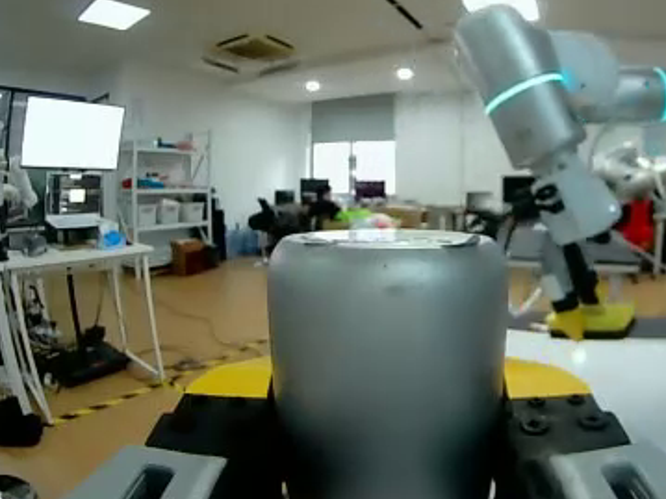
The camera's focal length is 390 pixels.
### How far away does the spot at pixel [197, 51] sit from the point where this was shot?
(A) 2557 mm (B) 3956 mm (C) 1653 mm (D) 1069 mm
B

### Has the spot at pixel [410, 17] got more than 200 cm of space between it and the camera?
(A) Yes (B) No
A

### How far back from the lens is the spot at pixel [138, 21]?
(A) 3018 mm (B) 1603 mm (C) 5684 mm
A

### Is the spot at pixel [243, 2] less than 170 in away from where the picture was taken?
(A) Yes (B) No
A

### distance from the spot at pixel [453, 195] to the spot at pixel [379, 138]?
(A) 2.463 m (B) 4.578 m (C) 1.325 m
C

